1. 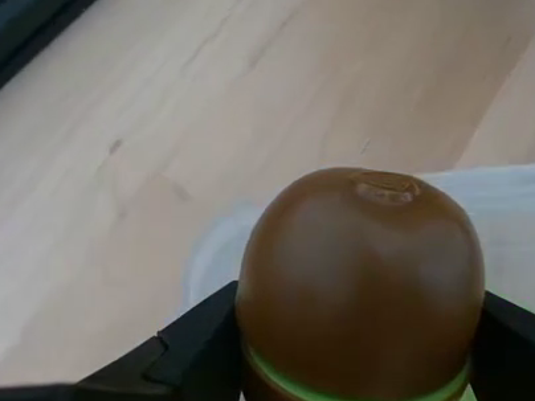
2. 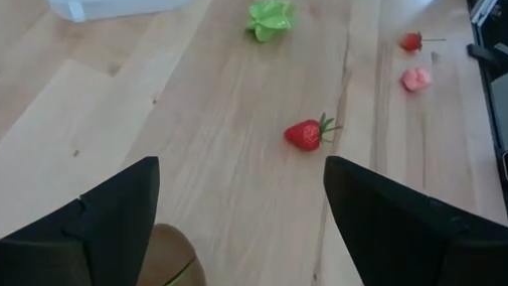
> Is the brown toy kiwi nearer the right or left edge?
left
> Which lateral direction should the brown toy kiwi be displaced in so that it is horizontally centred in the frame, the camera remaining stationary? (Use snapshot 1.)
left
